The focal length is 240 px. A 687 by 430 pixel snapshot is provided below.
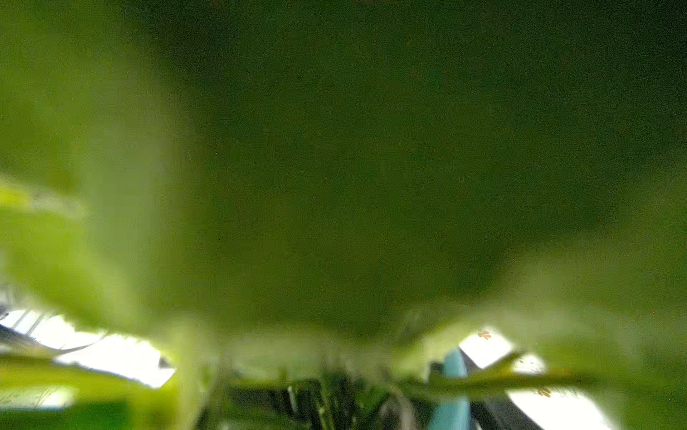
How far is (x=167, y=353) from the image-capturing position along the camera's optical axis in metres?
0.07

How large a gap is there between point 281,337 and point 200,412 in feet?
0.10

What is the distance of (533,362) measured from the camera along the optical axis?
0.231 feet

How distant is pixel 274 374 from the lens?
80mm

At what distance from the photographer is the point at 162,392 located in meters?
0.06

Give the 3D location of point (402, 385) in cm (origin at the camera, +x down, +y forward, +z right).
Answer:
(4.6, 6.6, 2.0)

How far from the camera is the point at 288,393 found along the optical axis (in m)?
0.08

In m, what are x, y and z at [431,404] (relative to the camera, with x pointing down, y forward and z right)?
(0.065, 0.085, 0.036)

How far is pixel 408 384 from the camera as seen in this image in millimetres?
67

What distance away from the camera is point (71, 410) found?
0.214 feet

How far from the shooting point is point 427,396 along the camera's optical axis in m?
0.08

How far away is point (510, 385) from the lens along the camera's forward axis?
2.86 inches

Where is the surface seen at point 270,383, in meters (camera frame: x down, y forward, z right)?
(0.051, 0.076, -0.019)
